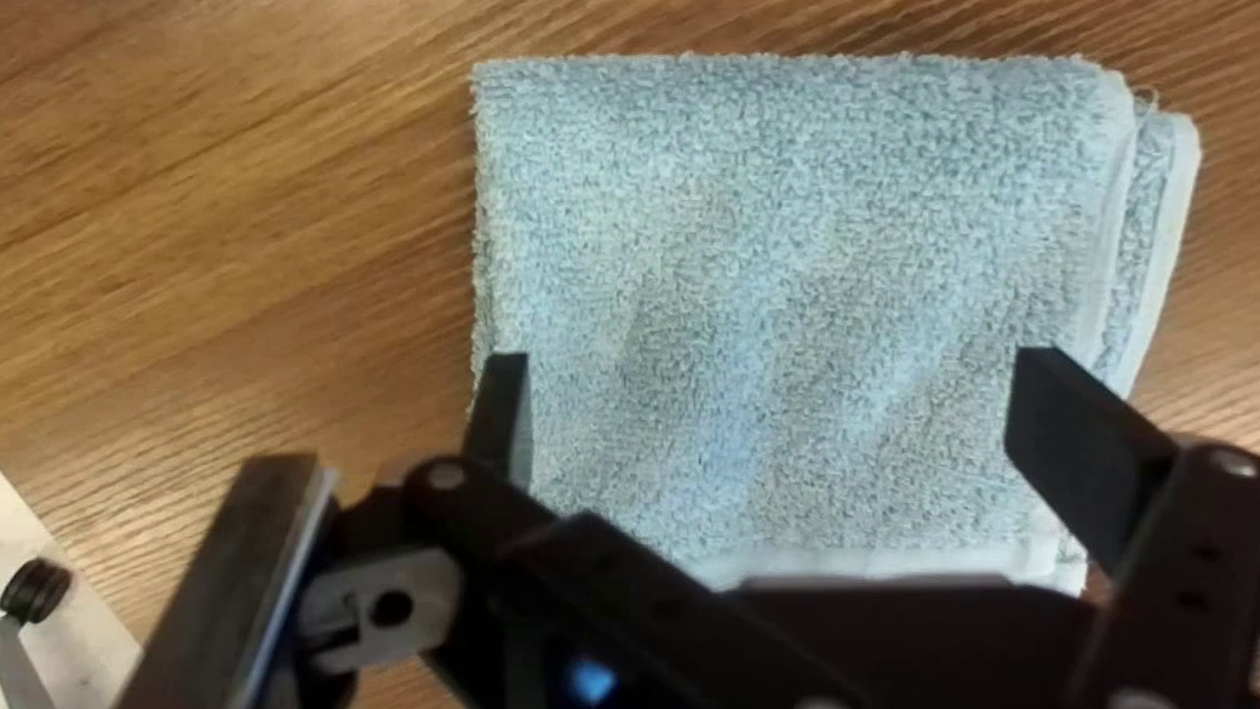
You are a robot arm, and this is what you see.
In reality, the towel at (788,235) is 18 cm wide.
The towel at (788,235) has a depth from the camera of 23 cm.
